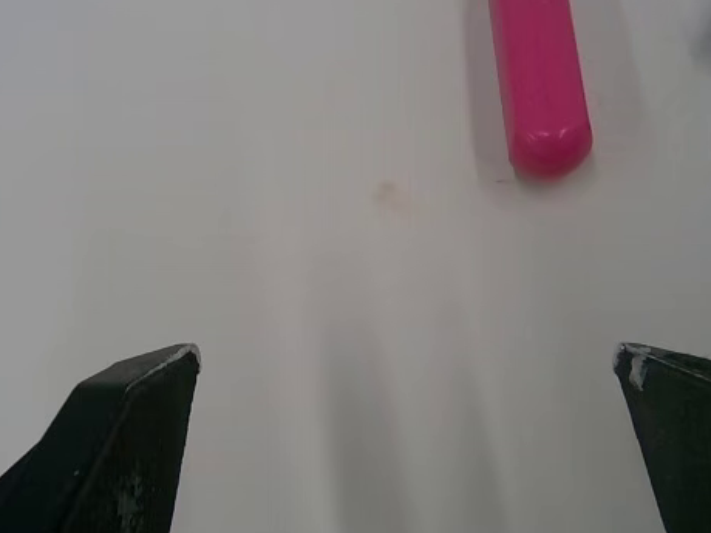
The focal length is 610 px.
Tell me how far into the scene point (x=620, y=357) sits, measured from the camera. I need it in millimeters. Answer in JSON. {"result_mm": 97}
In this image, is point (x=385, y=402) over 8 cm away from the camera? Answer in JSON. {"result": true}
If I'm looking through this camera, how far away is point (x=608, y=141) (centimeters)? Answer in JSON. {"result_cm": 17.0}
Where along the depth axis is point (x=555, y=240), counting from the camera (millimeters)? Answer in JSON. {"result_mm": 167}
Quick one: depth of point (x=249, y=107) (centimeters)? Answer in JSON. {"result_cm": 20.3}
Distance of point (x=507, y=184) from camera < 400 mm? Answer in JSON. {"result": true}
